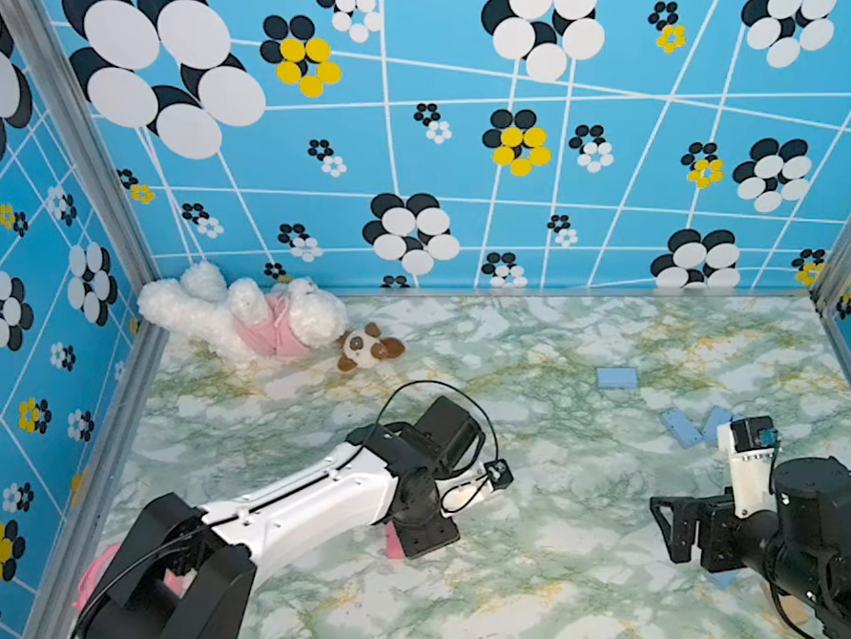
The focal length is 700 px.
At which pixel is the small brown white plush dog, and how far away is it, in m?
(364, 348), 1.112 m
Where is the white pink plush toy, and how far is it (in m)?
(242, 323), 1.036 m
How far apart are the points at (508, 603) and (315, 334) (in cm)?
47.2
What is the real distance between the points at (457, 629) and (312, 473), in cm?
39.9
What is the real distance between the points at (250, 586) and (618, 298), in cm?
90.2
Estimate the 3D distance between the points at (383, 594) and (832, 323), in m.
0.919
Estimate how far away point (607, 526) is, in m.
0.957
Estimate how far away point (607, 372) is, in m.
1.111
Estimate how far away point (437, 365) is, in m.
1.128
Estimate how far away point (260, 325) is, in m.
1.039
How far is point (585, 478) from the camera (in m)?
1.005
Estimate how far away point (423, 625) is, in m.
0.872
